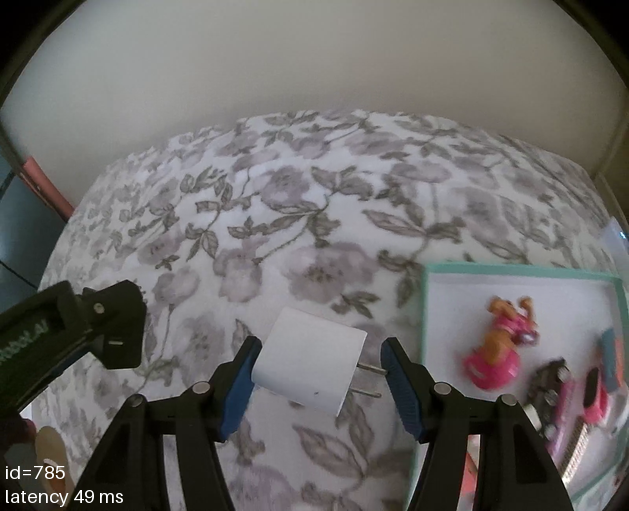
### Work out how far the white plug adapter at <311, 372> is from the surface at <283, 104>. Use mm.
The direct distance between the white plug adapter at <311, 372> and the surface at <283, 104> works out to 453mm.

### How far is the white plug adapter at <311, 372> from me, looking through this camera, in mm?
From the lens, the white plug adapter at <311, 372> is about 95mm away.

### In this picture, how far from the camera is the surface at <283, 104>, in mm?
The surface at <283, 104> appears at a camera distance of 363mm.

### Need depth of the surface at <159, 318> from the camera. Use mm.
The distance from the camera to the surface at <159, 318> is 211mm.

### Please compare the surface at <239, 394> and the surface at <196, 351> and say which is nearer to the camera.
Between the surface at <239, 394> and the surface at <196, 351>, the one more in the foreground is the surface at <239, 394>.

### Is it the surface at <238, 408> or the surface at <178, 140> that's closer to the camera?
Comparing the surface at <238, 408> with the surface at <178, 140>, the nearer to the camera is the surface at <238, 408>.

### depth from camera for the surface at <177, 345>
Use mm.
The surface at <177, 345> appears at a camera distance of 195mm.

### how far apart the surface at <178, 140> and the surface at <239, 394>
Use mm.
The actual distance between the surface at <178, 140> and the surface at <239, 394> is close to 542mm.

